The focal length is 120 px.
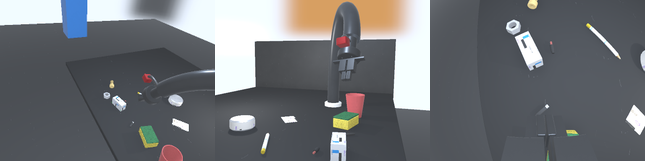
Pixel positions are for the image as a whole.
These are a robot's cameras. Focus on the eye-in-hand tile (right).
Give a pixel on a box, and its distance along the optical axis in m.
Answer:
(529, 50), 0.260 m

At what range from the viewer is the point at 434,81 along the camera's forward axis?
1.304m

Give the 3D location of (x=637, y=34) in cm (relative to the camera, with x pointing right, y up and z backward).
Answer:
(35.8, 15.2, -28.5)

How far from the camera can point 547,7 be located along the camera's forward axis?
33.6 centimetres

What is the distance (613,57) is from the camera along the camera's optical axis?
0.925 ft

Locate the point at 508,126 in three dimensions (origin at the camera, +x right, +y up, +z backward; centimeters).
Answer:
(-7.3, -11.7, -27.7)

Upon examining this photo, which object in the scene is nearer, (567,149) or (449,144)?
(567,149)

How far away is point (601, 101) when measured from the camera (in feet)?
0.868

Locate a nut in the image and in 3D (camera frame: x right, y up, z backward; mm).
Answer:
(512,24), at (-75, 171, -325)

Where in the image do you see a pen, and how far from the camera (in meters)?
[603, 41], 0.285 meters

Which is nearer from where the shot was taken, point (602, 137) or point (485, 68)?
point (602, 137)

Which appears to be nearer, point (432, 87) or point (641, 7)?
point (641, 7)

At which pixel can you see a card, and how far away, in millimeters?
(636, 119), 239 millimeters

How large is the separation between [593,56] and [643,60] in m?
0.177

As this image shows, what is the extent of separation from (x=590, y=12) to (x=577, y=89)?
0.261 meters

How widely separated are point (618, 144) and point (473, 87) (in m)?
1.362

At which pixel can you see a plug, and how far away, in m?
[542, 110], 0.270 m

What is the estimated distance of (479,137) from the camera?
108.9cm

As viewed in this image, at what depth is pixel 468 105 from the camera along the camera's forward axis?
117.2 centimetres

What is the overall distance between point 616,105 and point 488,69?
1.205 ft

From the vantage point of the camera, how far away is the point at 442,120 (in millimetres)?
1171

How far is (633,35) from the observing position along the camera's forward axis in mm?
286

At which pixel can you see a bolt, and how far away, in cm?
(533,1), 31.1 cm
